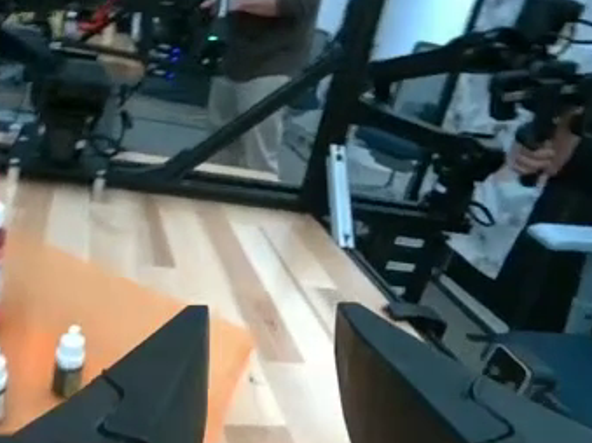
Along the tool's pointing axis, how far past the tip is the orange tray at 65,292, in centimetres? Something like 28.4 centimetres.
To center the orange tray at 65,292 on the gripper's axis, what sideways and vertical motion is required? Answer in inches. Move 5.1 inches to the left and 5.1 inches down.
